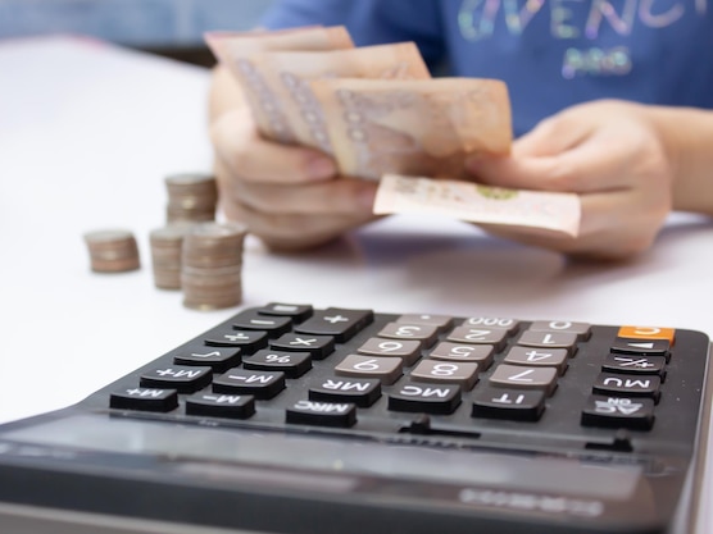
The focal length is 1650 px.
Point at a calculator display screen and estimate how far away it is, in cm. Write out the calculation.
Location: (326, 456)
Edge pixels: (3, 436), (634, 482)
Size in pixels = sqrt((634 - 3)**2 + (482 - 436)**2) = 633 px
Actual size ~ 12.5 cm
Depth = focal length * actual size / size in pixels = 1650 * 12.5 / 633 = 32.6 cm
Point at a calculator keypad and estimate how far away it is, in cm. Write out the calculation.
Location: (409, 372)
Edge pixels: (117, 391), (667, 372)
Size in pixels = sqrt((667 - 117)**2 + (391 - 372)**2) = 550 px
Actual size ~ 12.3 cm
Depth = focal length * actual size / size in pixels = 1650 * 12.3 / 550 = 36.9 cm
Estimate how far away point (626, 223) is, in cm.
49.2
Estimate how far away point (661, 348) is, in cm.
38.1
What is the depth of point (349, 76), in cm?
47.6
